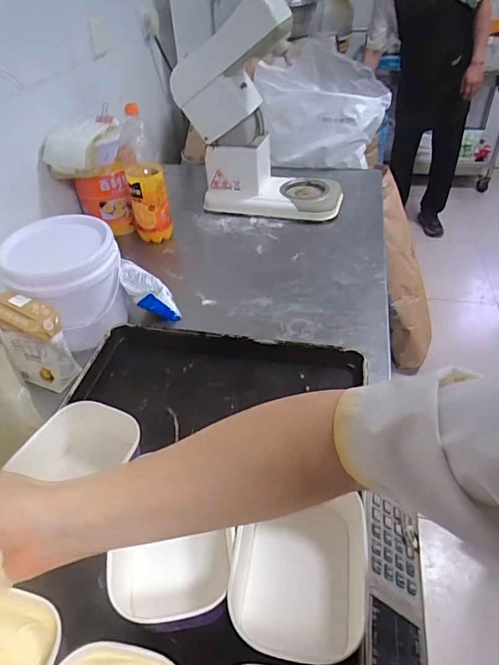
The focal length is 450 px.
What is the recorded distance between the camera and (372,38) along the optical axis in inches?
79.16

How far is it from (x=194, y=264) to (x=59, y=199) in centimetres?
38.4

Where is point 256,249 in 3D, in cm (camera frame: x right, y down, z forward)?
(1.7, -21.5, 116.8)

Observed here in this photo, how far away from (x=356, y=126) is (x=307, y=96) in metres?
0.182

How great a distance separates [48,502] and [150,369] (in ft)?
1.228

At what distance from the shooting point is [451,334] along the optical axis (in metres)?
2.228

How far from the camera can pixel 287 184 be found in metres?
1.335

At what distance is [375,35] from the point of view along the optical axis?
78.89 inches

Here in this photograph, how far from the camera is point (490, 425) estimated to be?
0.841ft

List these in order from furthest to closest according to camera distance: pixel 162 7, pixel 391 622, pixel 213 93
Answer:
1. pixel 162 7
2. pixel 213 93
3. pixel 391 622

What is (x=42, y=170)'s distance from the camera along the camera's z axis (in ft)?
3.606

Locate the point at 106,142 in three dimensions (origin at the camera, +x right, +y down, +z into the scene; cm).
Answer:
(-34.8, -46.1, 109.8)

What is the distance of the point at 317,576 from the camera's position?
0.419m

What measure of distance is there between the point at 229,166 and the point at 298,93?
1.166ft

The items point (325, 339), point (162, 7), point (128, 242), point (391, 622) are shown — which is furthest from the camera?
point (162, 7)

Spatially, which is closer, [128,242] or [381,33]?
[128,242]

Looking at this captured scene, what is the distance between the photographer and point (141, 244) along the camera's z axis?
1.193m

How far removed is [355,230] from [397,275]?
58.1 centimetres

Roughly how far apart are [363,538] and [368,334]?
0.530 m

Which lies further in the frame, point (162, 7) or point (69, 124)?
point (162, 7)

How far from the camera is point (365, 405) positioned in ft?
1.020

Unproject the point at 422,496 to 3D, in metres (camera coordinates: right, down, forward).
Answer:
(0.109, 0.103, 0.284)

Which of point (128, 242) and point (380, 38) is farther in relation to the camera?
point (380, 38)
